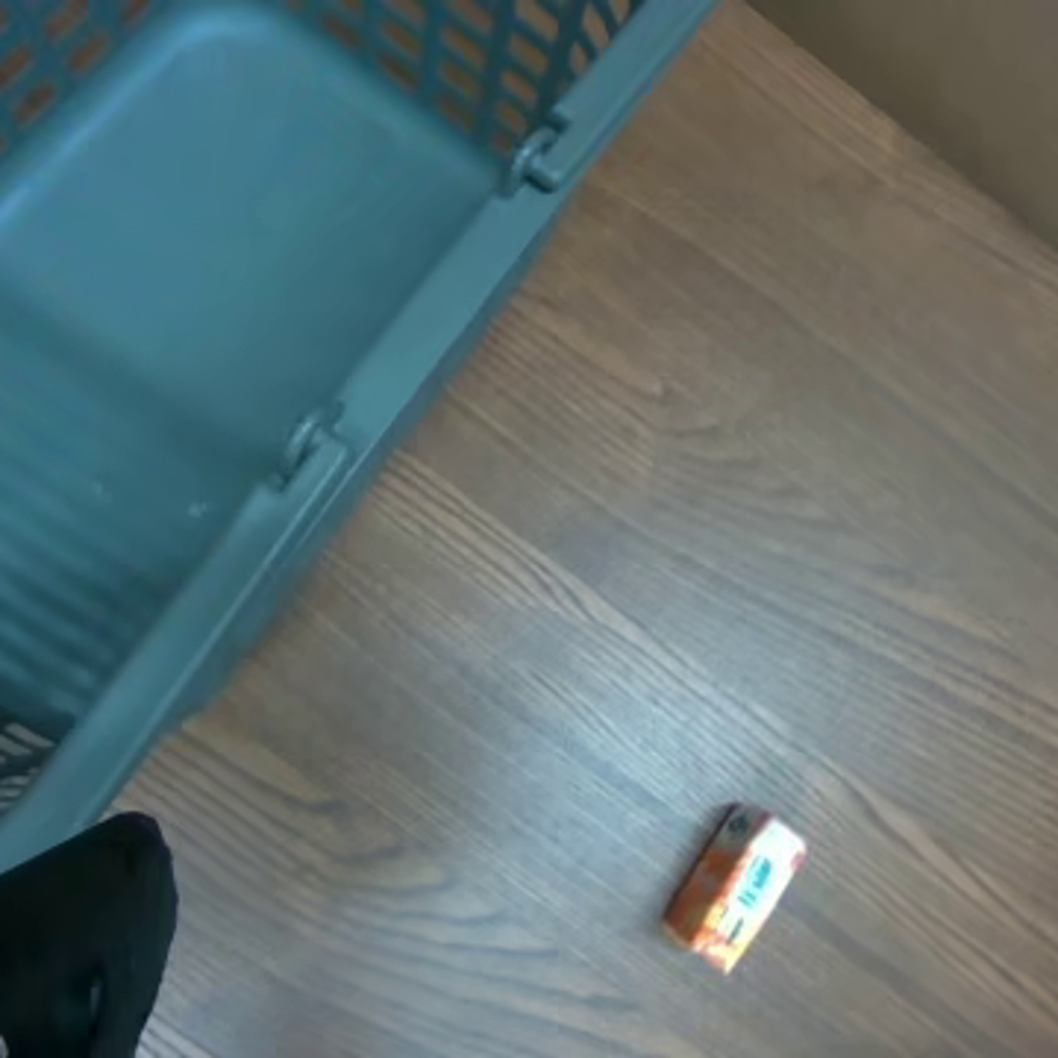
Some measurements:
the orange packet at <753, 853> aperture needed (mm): 45
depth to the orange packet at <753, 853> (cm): 47
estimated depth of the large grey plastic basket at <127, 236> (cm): 49
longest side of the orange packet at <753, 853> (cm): 7
